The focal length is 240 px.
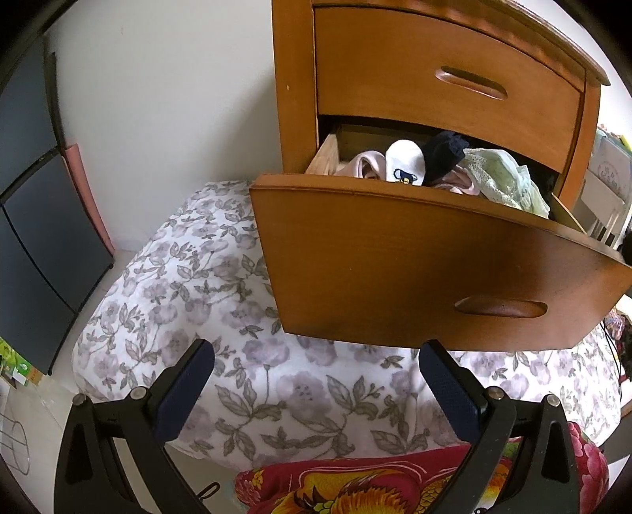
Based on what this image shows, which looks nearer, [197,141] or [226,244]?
[226,244]

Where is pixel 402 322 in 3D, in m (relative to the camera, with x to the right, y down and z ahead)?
(0.070, 0.041, 0.182)

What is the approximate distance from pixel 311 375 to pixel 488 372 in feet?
0.921

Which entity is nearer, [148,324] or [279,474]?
[279,474]

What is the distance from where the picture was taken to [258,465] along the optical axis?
0.226 metres

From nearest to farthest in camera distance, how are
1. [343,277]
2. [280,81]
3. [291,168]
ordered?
[343,277] < [280,81] < [291,168]

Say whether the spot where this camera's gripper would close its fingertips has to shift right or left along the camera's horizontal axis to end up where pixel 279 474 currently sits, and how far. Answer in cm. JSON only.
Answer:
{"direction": "left", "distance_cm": 3.2}

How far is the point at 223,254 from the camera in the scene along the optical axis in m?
0.493

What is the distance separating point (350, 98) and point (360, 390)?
1.224ft

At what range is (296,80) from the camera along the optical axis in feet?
0.719

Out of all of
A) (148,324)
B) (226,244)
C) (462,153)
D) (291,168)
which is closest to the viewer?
(462,153)

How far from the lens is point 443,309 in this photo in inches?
6.36

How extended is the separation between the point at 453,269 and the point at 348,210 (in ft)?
0.250

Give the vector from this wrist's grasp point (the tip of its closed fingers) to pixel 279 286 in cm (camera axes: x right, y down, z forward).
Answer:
(-2.6, -2.4, 4.5)

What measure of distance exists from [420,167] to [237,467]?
0.410 meters

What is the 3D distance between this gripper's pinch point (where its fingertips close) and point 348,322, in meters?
0.070

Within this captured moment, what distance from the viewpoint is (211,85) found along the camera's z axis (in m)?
0.539

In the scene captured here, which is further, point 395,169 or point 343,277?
point 395,169

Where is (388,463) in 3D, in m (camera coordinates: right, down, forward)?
(0.055, 0.143, 0.134)

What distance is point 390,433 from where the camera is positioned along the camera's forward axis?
252mm

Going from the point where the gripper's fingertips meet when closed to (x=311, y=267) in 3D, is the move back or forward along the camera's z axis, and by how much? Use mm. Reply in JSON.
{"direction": "forward", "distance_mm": 26}

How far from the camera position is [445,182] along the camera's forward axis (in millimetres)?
209

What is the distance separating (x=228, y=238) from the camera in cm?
52.9

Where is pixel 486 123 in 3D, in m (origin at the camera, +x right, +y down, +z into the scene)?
(0.215, -0.187, 0.205)

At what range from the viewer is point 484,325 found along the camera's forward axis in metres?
0.167

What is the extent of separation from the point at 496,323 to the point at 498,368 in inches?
8.74

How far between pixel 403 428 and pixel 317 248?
0.268 m
